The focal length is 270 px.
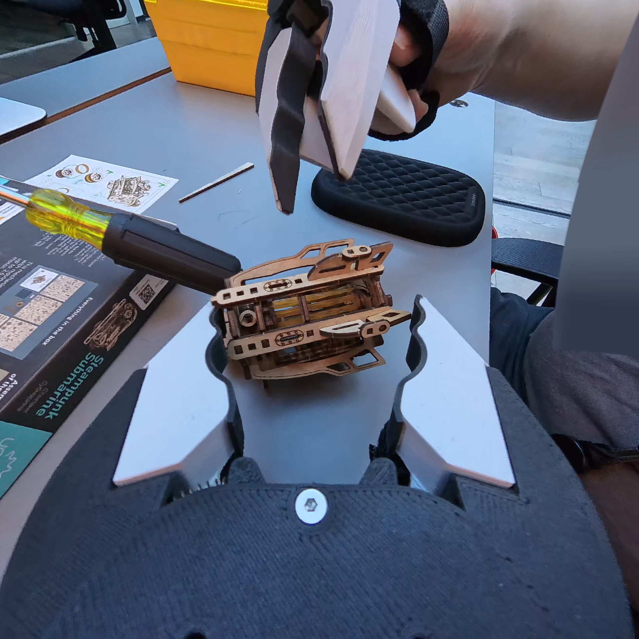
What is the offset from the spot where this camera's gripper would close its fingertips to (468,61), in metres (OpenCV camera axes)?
(0.089, -0.139, 0.007)

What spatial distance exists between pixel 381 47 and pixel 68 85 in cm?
61.9

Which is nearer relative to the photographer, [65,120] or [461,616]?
[461,616]

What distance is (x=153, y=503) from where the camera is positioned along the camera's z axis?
0.054 metres

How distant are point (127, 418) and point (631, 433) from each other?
0.313m

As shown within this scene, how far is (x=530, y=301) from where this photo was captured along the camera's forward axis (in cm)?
74.6

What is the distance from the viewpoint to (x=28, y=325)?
0.151 m

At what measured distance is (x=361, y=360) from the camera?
19.1 centimetres

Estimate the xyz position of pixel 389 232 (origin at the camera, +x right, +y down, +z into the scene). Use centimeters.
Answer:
(7.1, -8.8, 27.0)

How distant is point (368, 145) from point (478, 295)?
27.4 cm

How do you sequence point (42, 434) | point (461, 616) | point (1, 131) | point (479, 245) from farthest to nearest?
point (1, 131), point (479, 245), point (42, 434), point (461, 616)

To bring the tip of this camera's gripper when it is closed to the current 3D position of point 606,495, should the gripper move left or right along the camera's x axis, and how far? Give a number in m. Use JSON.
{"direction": "right", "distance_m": 0.220}

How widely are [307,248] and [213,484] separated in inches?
4.72

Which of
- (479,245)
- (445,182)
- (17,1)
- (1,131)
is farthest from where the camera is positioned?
(17,1)

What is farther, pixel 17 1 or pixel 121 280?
pixel 17 1

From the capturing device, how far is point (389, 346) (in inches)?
7.83

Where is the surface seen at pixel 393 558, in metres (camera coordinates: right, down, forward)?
(0.012, 0.039, 0.044)

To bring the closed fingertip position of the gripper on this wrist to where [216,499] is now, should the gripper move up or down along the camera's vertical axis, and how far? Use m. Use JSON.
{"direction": "down", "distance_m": 0.049}

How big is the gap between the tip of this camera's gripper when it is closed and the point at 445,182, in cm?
24.1

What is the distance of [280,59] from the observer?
0.136m

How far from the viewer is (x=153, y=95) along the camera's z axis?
433 mm

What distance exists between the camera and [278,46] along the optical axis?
0.142 m

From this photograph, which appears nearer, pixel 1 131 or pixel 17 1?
pixel 1 131

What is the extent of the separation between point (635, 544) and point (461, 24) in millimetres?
351

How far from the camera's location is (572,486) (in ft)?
0.185

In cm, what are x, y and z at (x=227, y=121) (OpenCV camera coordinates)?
(-13.5, -29.0, 39.4)

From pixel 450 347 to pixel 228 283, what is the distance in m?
0.109
